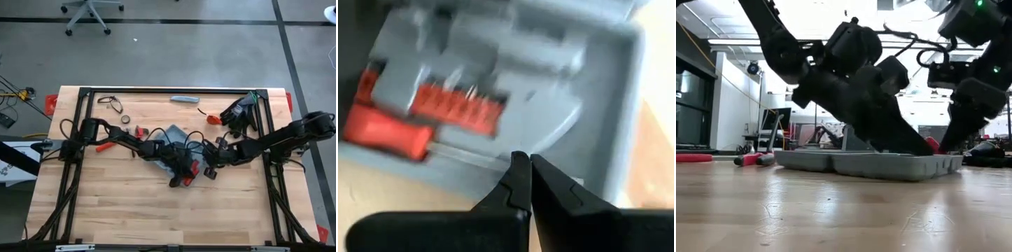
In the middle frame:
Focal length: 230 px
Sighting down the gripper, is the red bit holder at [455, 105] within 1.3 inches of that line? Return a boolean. false
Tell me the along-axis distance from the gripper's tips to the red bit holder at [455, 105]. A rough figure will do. around 1 inch
